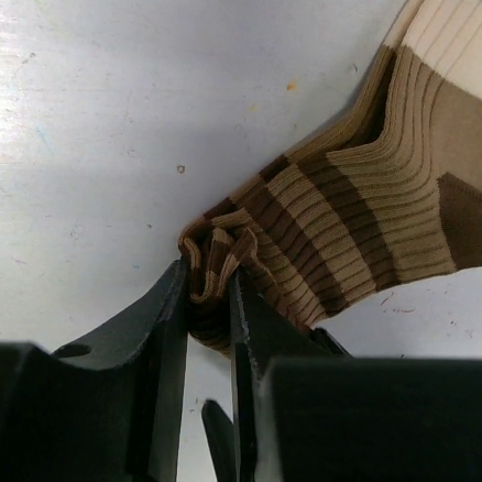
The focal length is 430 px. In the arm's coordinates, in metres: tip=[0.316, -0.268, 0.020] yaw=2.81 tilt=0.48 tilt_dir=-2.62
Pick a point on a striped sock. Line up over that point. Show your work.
Striped sock: pixel (375, 206)
Spot straight below the gripper: (211, 271)
Offset right in the image ≈ 0.062 m
Offset up in the image ≈ 0.016 m
Image right, in the arm's axes = (cos(yaw), sin(yaw)) = (cos(2.81), sin(2.81)) = (-0.946, 0.326)
Image up, in the arm's axes = (-sin(yaw), cos(yaw)) = (-0.326, -0.946)
Move = offset right · image right + offset up · image up = 0.062 · (-0.946, 0.326) + 0.016 · (-0.326, -0.946) = (-0.064, 0.005) m
New position = tip + move = (0.316, -0.268) + (-0.064, 0.005) = (0.252, -0.263) m
Length of the move = √((-0.064)² + 0.005²) = 0.064 m
Lined up already (within 0.02 m)? 0.064 ≥ 0.02, so no
